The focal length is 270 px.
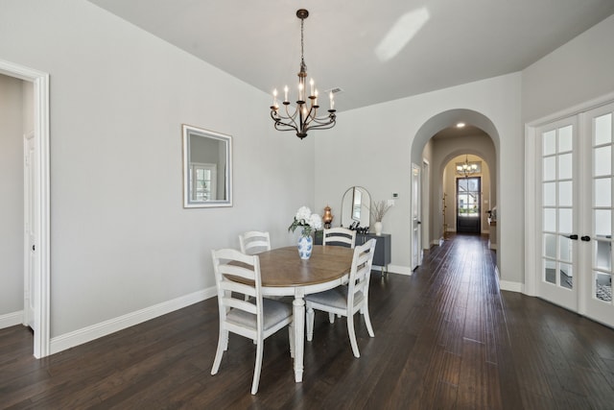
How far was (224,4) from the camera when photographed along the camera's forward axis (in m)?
2.44

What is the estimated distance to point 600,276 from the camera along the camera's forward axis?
9.27 ft

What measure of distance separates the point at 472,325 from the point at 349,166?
11.0 ft

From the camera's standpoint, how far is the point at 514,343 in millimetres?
2393

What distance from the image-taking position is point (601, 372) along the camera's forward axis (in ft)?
6.53

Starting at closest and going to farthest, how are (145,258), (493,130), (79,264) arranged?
(79,264)
(145,258)
(493,130)

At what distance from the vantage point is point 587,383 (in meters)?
1.87

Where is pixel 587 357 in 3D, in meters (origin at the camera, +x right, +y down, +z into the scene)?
(2.28, 1.24, 2.17)

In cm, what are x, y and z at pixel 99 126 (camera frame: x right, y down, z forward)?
(-196, -74, 251)

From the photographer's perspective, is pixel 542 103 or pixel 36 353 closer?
pixel 36 353

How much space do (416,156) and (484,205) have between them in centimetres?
735

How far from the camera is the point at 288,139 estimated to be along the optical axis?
4.91 meters

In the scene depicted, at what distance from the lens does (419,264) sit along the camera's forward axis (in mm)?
5285

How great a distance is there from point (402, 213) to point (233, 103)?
3.31m

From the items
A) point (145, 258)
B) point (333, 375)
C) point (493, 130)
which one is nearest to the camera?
point (333, 375)

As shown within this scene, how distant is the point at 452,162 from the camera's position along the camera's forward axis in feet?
36.0

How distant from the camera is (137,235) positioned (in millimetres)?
2793

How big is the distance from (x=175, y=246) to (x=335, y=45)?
2980mm

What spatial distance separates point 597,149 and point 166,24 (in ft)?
15.5

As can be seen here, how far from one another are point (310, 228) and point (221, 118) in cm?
221

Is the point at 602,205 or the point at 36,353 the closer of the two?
the point at 36,353

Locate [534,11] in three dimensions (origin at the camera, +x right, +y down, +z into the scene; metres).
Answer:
(2.17, -1.84, 2.54)

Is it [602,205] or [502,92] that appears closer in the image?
[602,205]
